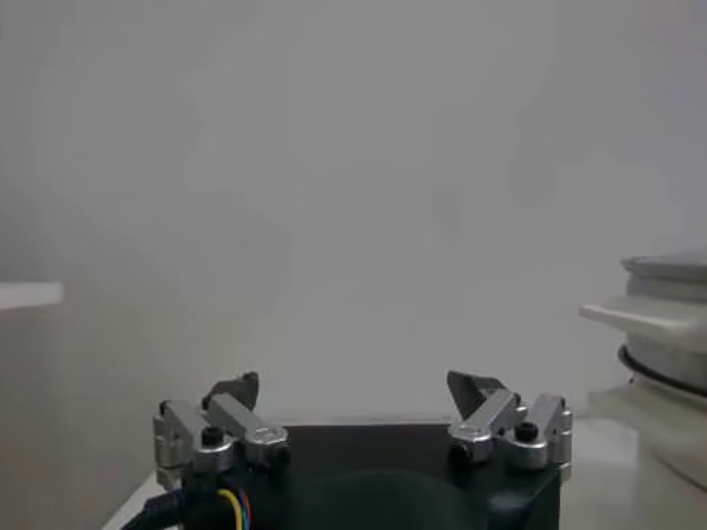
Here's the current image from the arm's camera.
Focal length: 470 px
Operator: Going by depth from the camera, is the point at (497,262) the nearer one relative to the point at (661,405)?
Robot: no
Operator: How far from the point at (661,405) is the point at (429,213)?
Robot: about 15.7 inches
Operator: distance camera the point at (125,94)
Robot: about 25.5 inches
Operator: Give the depth of the point at (429,213) relative to the camera.
Robot: about 25.6 inches
Operator: What depth does the camera see the point at (563,337) at?
Robot: about 25.7 inches
Operator: How far from the camera would you say the point at (583,173) is?
Robot: about 25.3 inches
